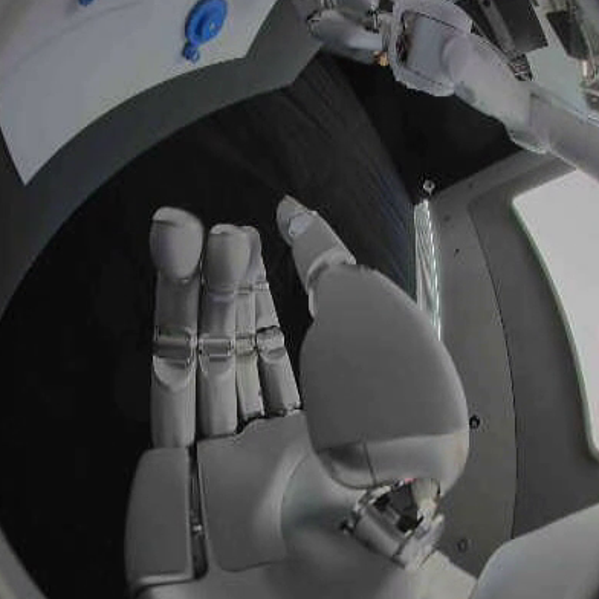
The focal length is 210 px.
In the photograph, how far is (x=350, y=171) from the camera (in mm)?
1455

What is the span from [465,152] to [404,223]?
1259mm

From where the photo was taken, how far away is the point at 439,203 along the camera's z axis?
7.632 ft

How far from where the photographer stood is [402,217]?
221.8 cm

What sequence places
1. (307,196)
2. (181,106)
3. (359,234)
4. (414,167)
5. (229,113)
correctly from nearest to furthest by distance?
(181,106) → (229,113) → (307,196) → (359,234) → (414,167)

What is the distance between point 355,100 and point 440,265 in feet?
5.91

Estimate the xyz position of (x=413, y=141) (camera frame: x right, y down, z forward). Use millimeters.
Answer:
(1534, -1700, 2202)

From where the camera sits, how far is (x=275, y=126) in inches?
37.48

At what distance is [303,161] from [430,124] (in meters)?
2.19

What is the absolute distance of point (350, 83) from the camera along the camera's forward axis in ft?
6.49

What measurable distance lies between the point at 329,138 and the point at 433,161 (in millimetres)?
1947

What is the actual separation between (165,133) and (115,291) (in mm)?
277

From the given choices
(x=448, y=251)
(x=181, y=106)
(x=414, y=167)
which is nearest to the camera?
(x=181, y=106)

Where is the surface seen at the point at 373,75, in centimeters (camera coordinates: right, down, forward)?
(92.4, -223.2, 187.4)

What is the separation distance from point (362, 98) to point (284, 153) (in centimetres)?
208.5

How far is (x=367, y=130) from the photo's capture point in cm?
196.4

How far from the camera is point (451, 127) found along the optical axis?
1811mm

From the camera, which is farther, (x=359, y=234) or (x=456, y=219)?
(x=456, y=219)

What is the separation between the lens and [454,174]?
2161 millimetres

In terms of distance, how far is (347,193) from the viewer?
136.0cm

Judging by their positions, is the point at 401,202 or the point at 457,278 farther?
the point at 401,202

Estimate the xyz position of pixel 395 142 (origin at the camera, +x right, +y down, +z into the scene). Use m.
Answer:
(1.317, -1.725, 2.337)

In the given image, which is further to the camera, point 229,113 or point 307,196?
point 307,196
